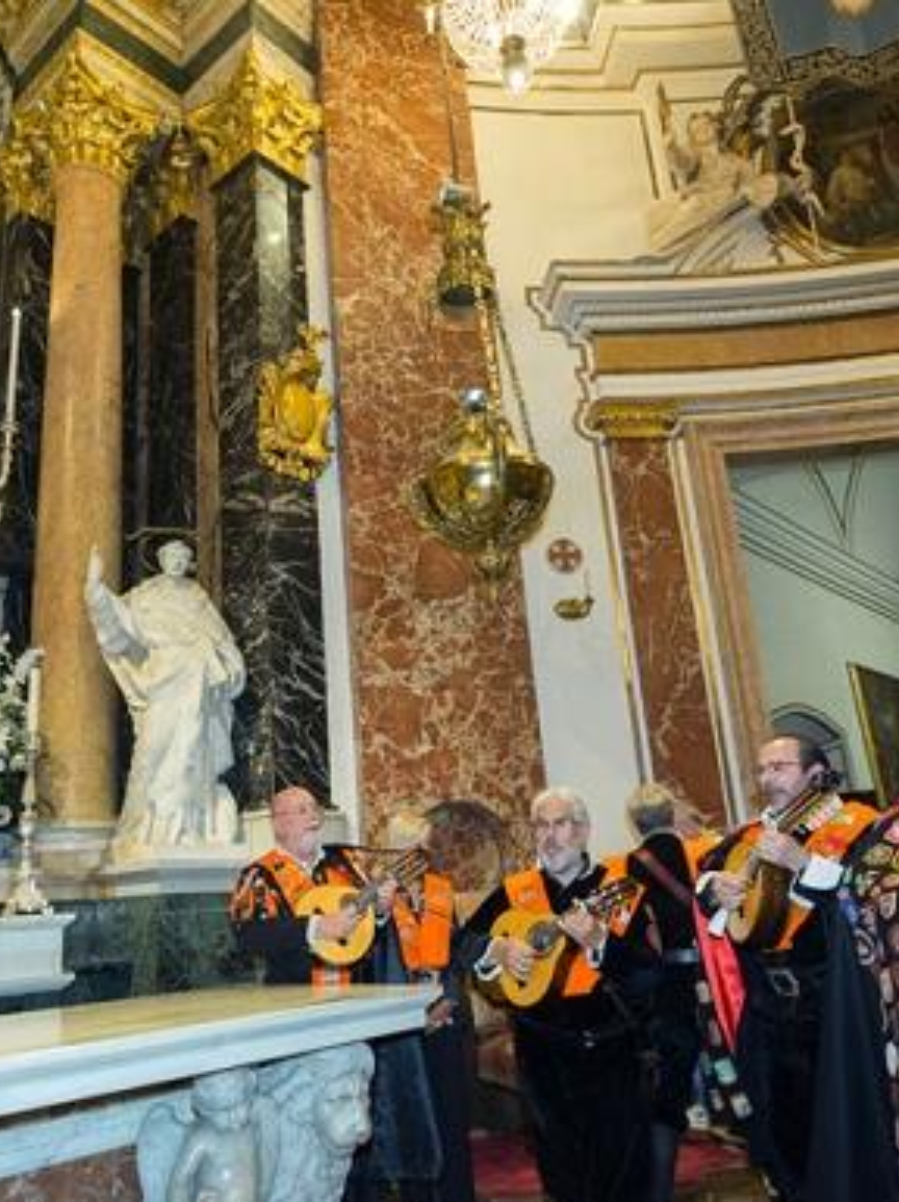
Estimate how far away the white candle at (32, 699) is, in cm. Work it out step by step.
Endpoints: (36, 649), (30, 749)
True size ≈ 39.3 cm
Apparent size = √((36 - 30)² + (749 - 649)²) = 100 px
Focal length ≈ 1040 px
Depth = focal length · true size / apparent size = 1040 · 39.3 / 100 = 408.7 cm
